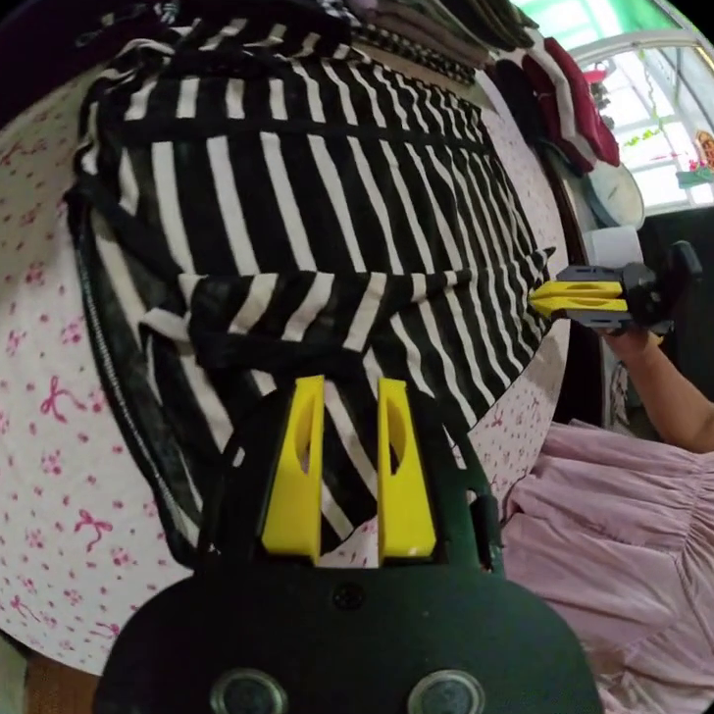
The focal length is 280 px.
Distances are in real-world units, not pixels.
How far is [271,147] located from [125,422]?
0.740ft

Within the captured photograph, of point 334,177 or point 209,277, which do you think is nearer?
point 209,277

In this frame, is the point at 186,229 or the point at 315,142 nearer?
the point at 186,229

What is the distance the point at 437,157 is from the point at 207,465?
15.44 inches

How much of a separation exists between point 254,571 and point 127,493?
154 millimetres

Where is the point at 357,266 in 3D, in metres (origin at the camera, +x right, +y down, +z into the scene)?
(0.001, -0.073, 0.215)

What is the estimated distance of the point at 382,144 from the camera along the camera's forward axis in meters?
0.238

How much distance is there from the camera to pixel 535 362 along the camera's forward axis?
1.266 feet

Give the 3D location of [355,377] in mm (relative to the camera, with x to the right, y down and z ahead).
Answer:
(-1, 15, 210)

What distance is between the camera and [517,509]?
338 millimetres

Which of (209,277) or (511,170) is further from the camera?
(511,170)

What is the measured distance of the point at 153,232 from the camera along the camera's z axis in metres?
0.138

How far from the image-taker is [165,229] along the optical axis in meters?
0.144

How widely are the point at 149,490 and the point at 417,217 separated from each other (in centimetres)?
31.9

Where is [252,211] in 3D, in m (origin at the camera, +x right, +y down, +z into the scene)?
(-0.073, -0.105, 0.174)

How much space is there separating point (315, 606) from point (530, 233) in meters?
0.529

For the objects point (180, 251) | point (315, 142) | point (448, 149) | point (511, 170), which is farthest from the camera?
point (511, 170)

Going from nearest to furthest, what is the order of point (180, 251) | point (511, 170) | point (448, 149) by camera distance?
point (180, 251)
point (448, 149)
point (511, 170)

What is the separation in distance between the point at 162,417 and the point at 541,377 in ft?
1.634

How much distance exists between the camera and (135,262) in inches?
5.36

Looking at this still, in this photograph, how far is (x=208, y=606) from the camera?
3.6 centimetres

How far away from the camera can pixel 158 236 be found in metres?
0.140

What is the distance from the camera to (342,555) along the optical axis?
0.650ft
